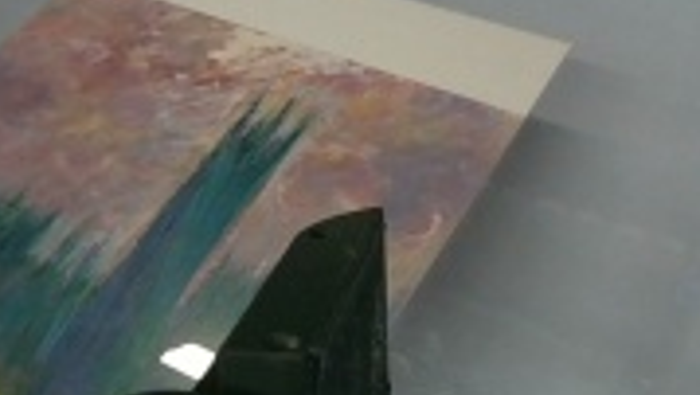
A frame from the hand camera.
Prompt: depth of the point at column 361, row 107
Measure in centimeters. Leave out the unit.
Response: 18.1

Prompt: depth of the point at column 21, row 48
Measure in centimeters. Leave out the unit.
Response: 22.2

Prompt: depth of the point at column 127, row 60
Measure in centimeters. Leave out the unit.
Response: 20.9

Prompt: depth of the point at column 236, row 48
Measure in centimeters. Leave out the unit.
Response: 20.3

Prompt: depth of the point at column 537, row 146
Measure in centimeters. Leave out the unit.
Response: 19.8

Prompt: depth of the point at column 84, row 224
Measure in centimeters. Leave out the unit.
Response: 18.0

